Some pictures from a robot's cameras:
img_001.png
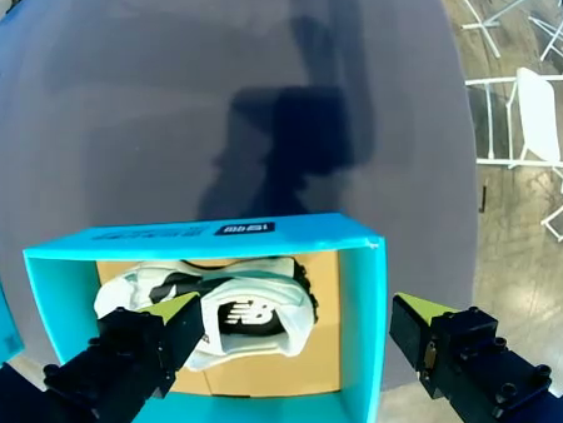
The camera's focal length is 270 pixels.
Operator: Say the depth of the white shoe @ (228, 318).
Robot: 28.7 centimeters
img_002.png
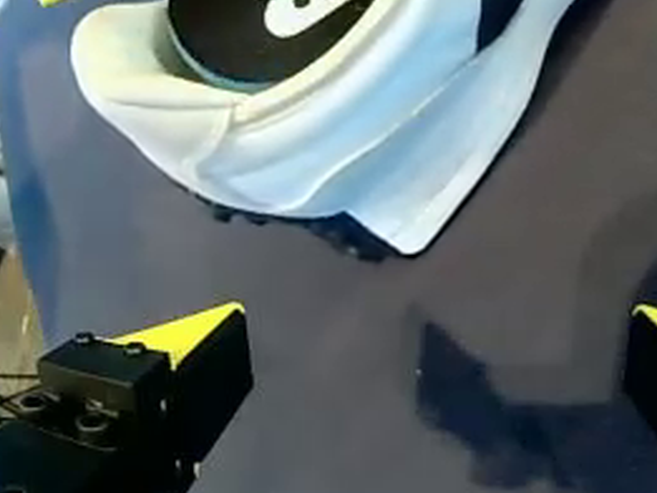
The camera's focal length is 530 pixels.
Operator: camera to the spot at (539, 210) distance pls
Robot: 16.6 centimeters
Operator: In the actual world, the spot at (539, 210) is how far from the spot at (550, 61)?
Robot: 5.3 centimeters
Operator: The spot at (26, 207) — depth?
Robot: 40.3 centimeters
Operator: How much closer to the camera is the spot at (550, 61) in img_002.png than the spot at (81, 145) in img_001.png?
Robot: 14.7 centimeters
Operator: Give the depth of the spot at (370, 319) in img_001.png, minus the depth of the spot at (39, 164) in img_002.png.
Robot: -18.3 centimeters
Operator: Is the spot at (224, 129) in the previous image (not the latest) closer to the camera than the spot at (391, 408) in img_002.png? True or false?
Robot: false
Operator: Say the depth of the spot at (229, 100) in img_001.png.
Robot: 31.0 centimeters
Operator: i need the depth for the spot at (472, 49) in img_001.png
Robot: 101.8 centimeters
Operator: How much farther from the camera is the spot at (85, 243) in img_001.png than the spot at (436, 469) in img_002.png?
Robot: 3.4 centimeters
